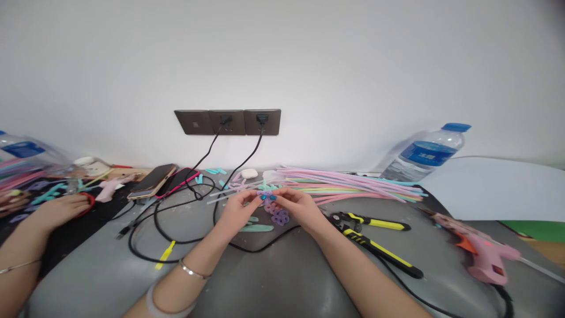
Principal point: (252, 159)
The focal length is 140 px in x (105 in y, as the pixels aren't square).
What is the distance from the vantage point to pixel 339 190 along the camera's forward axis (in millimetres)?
356

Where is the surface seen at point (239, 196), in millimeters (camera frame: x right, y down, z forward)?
(-27, 104, 292)

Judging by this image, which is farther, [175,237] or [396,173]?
[396,173]

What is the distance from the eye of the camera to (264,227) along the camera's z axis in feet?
0.985

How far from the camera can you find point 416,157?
31.5cm

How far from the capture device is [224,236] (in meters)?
0.230

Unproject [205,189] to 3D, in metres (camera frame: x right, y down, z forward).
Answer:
(-0.143, 0.118, 0.414)

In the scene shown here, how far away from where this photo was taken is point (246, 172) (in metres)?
0.433

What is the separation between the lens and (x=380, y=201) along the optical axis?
34.5 centimetres

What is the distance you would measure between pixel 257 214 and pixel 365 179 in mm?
290

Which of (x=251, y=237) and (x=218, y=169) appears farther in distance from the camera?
(x=218, y=169)

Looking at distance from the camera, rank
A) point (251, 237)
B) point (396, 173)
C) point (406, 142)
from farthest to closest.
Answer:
point (396, 173) > point (406, 142) > point (251, 237)

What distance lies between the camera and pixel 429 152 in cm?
28.9

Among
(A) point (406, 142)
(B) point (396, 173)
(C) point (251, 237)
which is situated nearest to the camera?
(C) point (251, 237)

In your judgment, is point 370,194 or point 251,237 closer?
point 251,237

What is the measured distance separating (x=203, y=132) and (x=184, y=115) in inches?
2.63

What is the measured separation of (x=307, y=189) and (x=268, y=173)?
0.421ft

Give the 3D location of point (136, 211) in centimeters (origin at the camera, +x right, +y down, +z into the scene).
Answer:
(-31.2, 18.4, 36.8)

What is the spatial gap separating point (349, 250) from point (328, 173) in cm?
21.9

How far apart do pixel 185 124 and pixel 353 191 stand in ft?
1.603

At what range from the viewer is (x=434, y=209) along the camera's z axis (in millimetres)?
325

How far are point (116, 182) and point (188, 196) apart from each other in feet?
0.895

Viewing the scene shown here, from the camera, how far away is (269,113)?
0.310 m
